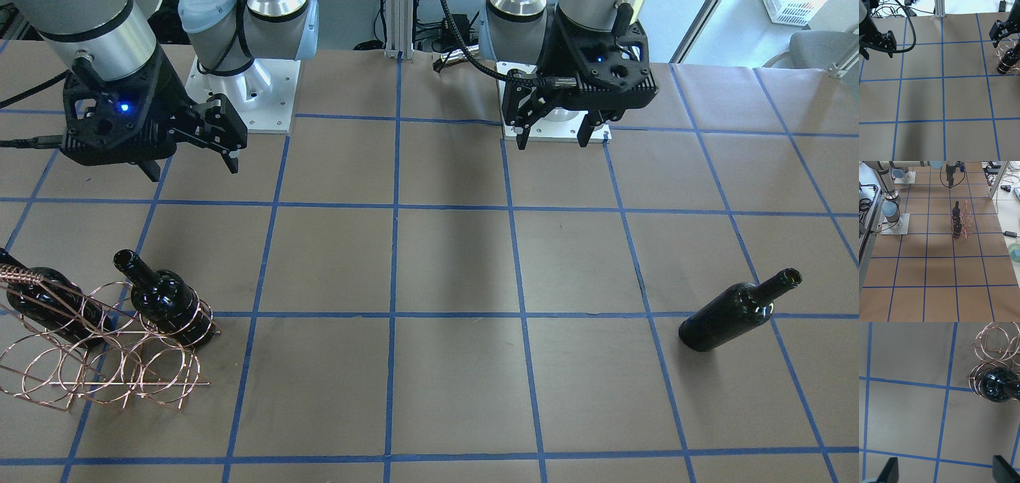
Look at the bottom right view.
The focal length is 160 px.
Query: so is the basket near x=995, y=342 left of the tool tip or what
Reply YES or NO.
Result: NO
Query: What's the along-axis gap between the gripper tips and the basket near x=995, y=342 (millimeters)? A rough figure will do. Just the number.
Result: 300
